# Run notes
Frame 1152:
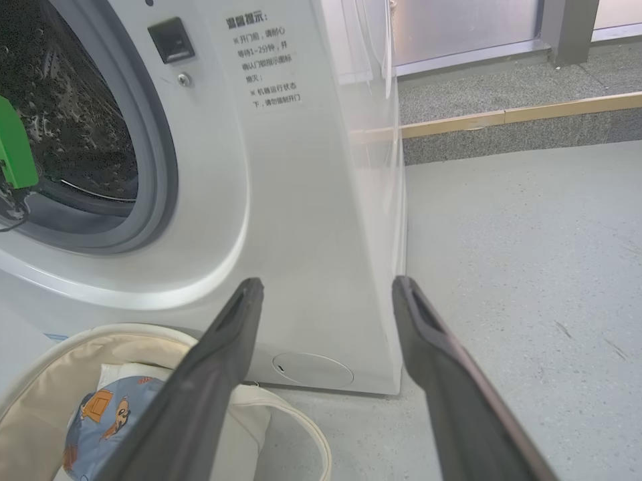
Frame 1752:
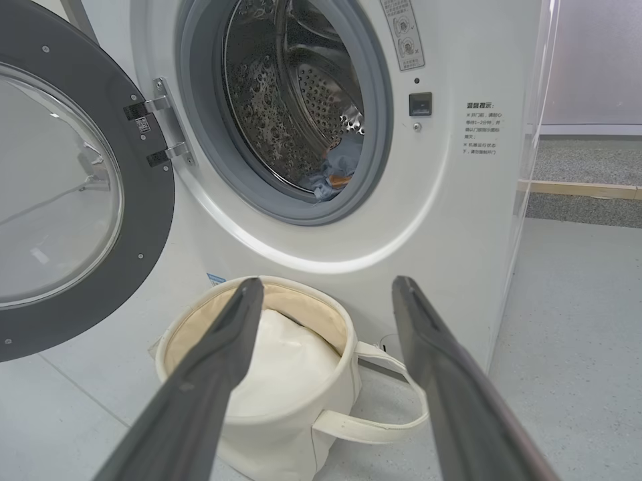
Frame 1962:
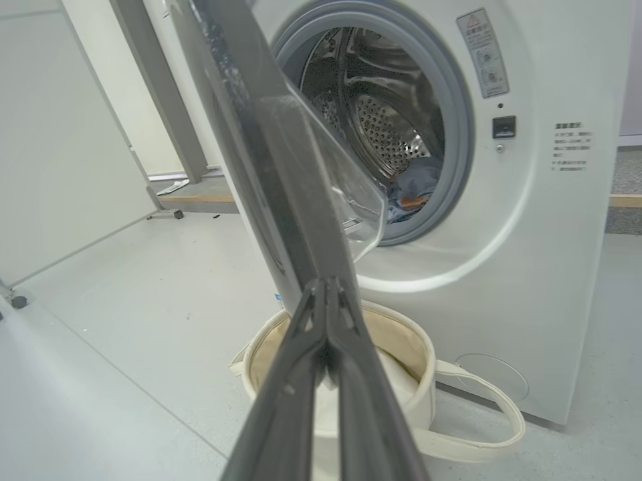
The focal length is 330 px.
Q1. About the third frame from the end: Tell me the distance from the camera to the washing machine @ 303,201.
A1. Approx. 0.224 m.

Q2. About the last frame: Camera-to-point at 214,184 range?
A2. Approx. 1.815 m.

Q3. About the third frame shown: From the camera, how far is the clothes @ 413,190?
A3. Approx. 0.505 m.

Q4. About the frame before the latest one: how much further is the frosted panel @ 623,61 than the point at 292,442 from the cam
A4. Approx. 0.419 m.

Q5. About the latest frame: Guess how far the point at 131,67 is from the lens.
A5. Approx. 1.760 m.

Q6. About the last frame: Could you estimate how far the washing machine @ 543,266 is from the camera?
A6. Approx. 0.349 m.

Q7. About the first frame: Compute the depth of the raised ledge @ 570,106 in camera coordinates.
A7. Approx. 0.666 m.

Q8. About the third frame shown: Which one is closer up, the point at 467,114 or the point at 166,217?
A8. The point at 467,114.

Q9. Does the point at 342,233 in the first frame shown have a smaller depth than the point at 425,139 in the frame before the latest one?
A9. Yes.

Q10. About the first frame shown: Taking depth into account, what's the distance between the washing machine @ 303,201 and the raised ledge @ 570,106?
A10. Approx. 0.739 m.

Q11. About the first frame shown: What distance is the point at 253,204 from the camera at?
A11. Approx. 0.234 m.

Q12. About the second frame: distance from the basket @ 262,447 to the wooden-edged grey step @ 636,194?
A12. Approx. 0.905 m.

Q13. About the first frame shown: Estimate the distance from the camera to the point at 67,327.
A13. Approx. 0.475 m.

